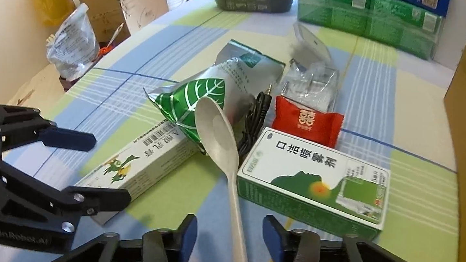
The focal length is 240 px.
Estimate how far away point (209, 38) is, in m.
0.37
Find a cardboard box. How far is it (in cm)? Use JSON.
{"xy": [311, 183], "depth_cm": 16.2}
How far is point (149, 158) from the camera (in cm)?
19.5
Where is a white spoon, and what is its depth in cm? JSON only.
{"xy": [214, 129], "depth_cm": 18.4}
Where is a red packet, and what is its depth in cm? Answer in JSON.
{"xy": [318, 127], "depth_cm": 19.6}
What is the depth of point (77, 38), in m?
0.83
